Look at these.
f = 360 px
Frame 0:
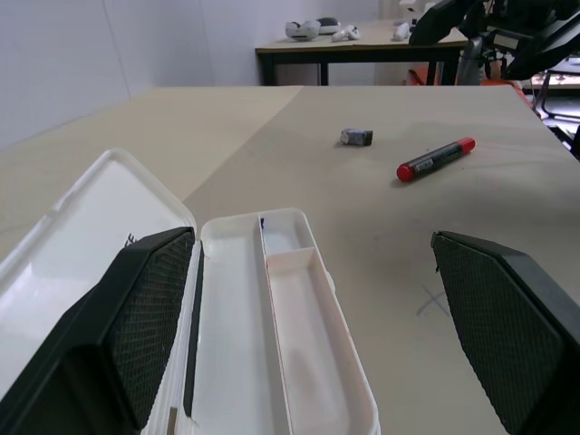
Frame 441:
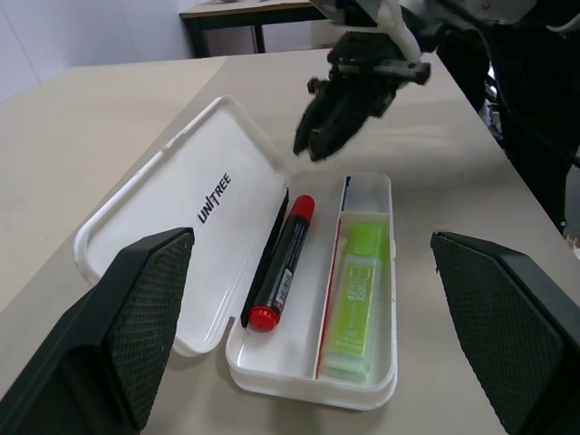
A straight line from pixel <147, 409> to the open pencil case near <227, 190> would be 0.18 m long.
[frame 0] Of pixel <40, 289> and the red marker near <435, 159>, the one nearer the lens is pixel <40, 289>.
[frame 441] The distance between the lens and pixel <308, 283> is 0.23 m.
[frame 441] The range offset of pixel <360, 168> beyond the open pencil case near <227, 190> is 0.10 m.
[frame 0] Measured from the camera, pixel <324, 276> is 0.22 m away.
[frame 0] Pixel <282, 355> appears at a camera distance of 0.19 m.
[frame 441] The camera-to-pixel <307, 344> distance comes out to 0.20 m.
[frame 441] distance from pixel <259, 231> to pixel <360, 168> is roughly 0.13 m
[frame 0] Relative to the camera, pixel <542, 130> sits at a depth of 0.46 m.
